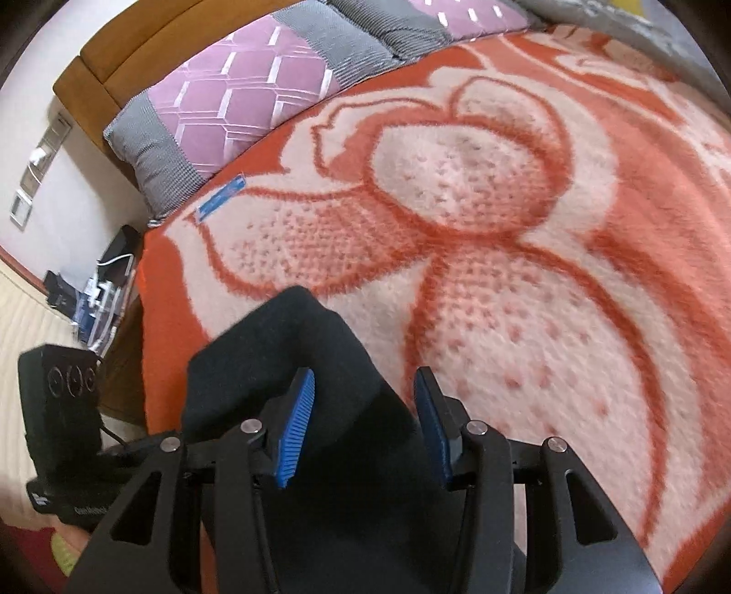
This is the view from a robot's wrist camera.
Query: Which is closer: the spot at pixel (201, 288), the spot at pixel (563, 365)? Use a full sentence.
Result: Looking at the spot at pixel (201, 288) and the spot at pixel (563, 365), what sits nearer the lens is the spot at pixel (563, 365).
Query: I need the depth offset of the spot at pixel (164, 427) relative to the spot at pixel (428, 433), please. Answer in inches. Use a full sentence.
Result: Measured from the camera, the spot at pixel (164, 427) sits behind the spot at pixel (428, 433) by 4.4 in.
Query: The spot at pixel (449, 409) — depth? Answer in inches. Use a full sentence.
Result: Seen from the camera, the spot at pixel (449, 409) lies at a depth of 3.4 in.
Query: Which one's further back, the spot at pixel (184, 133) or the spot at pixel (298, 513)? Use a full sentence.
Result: In this photo, of the spot at pixel (184, 133) and the spot at pixel (298, 513), the more distant one is the spot at pixel (184, 133).
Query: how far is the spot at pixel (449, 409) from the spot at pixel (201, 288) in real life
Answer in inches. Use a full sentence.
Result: The segment joining the spot at pixel (201, 288) and the spot at pixel (449, 409) has a length of 11.1 in.
